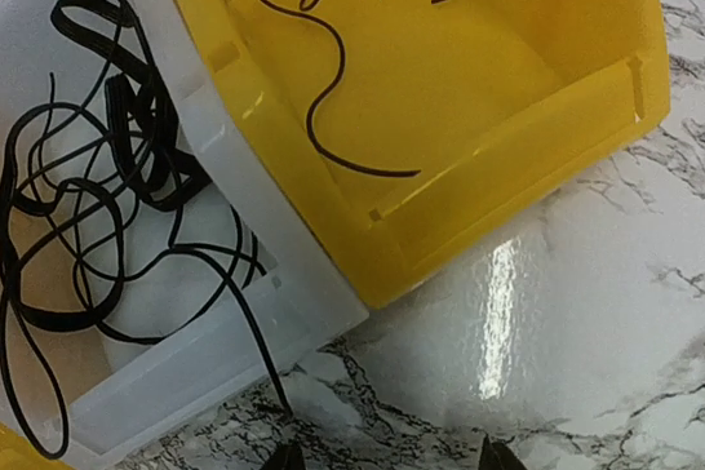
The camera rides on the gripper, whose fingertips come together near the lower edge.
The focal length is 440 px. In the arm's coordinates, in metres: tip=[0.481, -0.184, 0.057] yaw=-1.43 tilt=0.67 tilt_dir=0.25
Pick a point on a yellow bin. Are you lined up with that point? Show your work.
Yellow bin: at (499, 88)
Going straight down, the gripper lands at: (404, 426)
Error right in the image ≈ 0.040 m
Error up in the image ≈ 0.123 m
Image right, in the arm's axes = (cos(yaw), sin(yaw)) = (cos(-1.43), sin(-1.43)) = (0.140, -0.990)
Image up, in the arm's axes = (-sin(yaw), cos(yaw)) = (0.990, 0.140)
Move = error right × image right + error up × image up = 0.040 × (0.140, -0.990) + 0.123 × (0.990, 0.140) = (0.127, -0.022) m
Target = tip + move = (0.481, -0.184) + (0.127, -0.022) = (0.608, -0.206) m
Distance to move = √(0.127² + (-0.022)²) = 0.129 m
Lined up (within 0.02 m)? 0.129 ≥ 0.02, so no
